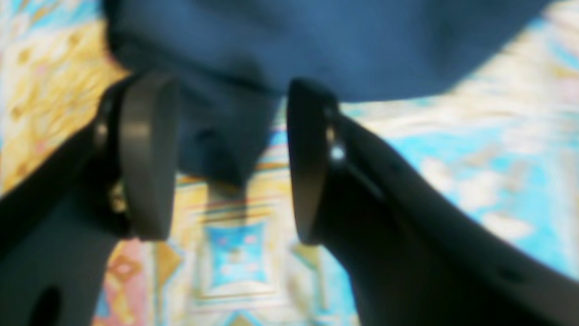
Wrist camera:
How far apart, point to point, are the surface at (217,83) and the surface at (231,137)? 2.6cm
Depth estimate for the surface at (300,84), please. 10.2cm
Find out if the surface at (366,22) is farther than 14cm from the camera Yes
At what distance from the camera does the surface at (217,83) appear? 17.9cm
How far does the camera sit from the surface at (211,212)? 18.6cm
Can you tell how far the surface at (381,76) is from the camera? 18.1cm
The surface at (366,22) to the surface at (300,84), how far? 9.6cm
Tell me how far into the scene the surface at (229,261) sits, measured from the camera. 18.4cm
